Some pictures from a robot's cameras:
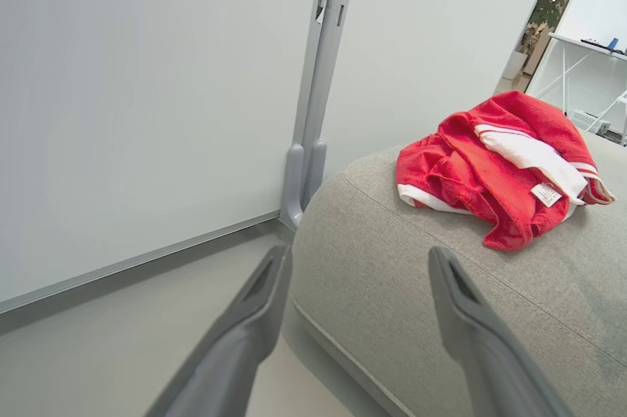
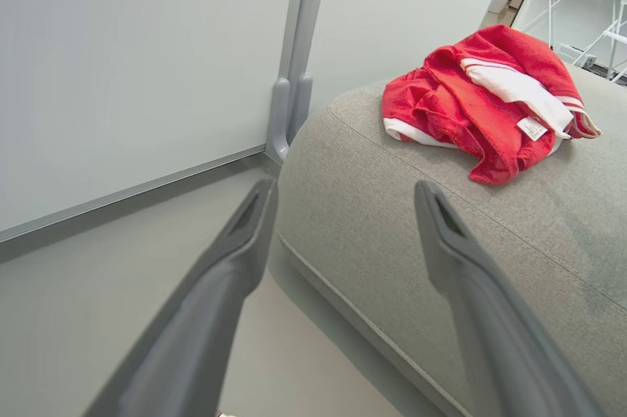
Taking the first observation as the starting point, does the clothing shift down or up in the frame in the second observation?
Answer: Up.
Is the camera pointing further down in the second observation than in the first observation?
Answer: Yes.
